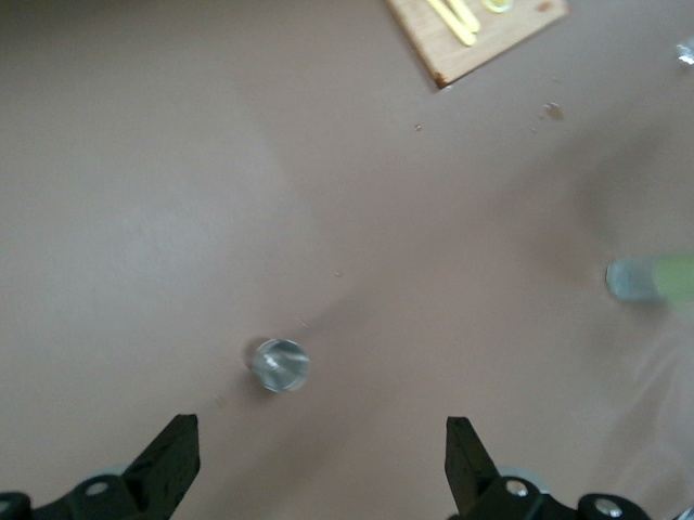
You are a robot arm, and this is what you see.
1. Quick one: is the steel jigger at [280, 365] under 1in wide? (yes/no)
no
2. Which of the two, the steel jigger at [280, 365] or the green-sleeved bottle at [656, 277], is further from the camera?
the green-sleeved bottle
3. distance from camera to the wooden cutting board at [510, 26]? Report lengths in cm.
approximately 67.5cm
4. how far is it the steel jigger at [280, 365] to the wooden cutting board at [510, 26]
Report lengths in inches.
approximately 25.0in
